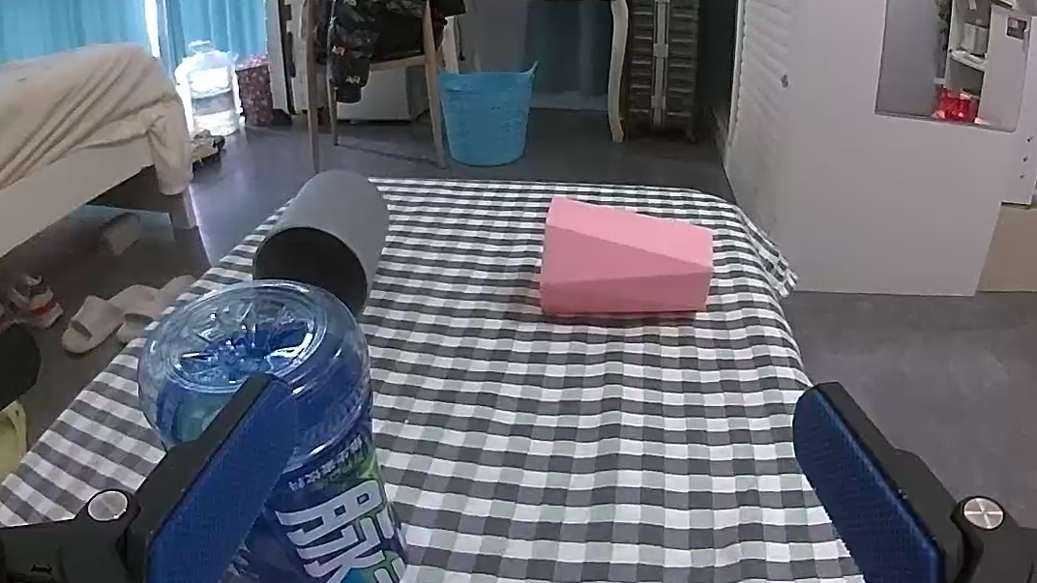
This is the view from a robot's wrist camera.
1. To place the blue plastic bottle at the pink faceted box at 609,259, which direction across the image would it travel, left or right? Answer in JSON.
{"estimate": "right"}
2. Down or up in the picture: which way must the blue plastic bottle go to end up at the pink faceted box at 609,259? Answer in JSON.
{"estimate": "up"}
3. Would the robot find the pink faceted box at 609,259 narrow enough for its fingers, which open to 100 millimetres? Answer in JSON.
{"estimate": true}
